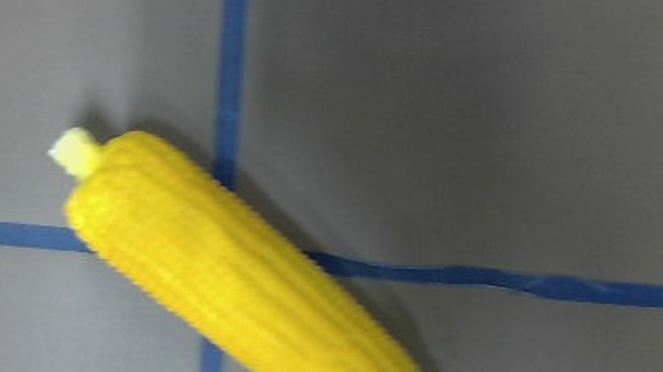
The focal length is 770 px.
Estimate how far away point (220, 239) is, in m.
0.283
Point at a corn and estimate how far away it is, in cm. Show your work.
Position in the image: (166, 226)
Opposite edges: (220, 346), (296, 250)
Size in the image = √((296 − 220)² + (346 − 250)²) = 122 px
Physical size ≈ 4.6 cm
Distance = focal length × physical size ÷ size in the image = 770 × 4.6 ÷ 122 = 29.0 cm
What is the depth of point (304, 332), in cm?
28.6
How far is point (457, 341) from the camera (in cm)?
33.3
